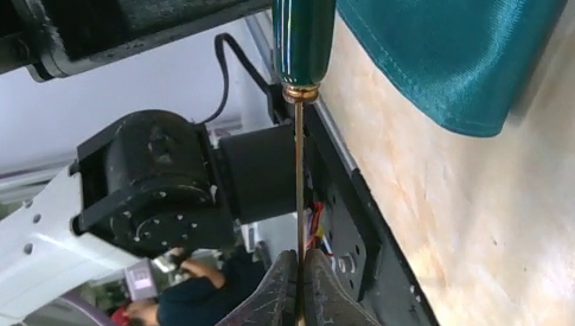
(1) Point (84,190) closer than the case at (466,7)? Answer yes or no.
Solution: No.
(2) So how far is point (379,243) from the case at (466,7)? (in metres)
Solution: 0.175
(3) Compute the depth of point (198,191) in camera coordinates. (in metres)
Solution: 0.312
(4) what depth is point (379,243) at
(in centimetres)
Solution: 28.6
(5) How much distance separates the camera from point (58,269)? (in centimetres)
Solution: 33.0
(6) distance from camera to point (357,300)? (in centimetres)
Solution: 32.5
